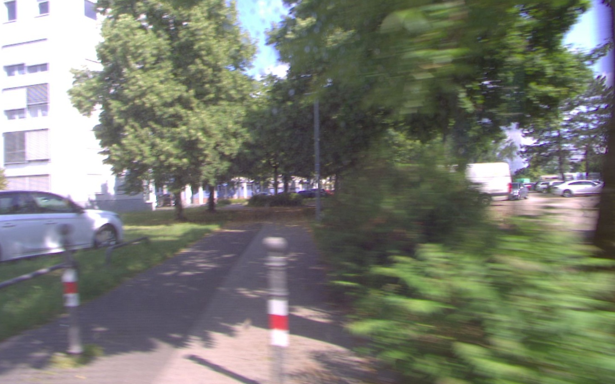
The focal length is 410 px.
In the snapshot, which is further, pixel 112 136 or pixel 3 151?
pixel 3 151

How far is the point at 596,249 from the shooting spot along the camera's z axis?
816cm

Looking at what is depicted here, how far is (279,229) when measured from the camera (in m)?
12.9

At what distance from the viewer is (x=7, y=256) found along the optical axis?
747 cm

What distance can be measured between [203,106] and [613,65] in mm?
16743

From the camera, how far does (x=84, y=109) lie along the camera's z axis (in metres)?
16.3

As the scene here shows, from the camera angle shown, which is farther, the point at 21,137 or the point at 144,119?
the point at 21,137

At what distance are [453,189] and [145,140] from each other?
1453 centimetres

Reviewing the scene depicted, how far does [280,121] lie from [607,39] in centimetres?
1518

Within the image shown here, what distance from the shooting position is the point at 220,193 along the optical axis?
6137 centimetres

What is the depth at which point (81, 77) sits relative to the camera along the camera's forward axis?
16761mm

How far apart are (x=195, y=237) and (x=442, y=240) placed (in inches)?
320

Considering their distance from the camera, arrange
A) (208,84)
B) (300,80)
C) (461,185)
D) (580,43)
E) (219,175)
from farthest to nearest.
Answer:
(208,84), (219,175), (461,185), (300,80), (580,43)

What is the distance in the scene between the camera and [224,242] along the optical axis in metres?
10.2

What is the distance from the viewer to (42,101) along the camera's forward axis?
29.9m

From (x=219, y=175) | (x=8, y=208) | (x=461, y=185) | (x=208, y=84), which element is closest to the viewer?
(x=461, y=185)

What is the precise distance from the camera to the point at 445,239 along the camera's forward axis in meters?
4.48

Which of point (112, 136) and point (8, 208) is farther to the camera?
point (112, 136)

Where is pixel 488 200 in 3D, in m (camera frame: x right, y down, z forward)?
(1.50, 0.06, 3.42)

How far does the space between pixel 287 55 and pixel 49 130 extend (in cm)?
3208

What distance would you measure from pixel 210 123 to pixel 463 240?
1401 cm

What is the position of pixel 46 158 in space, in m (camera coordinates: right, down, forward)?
(-18.44, -2.30, 29.34)

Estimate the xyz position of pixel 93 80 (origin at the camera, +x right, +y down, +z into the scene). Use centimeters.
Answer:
(-867, -436, 1673)
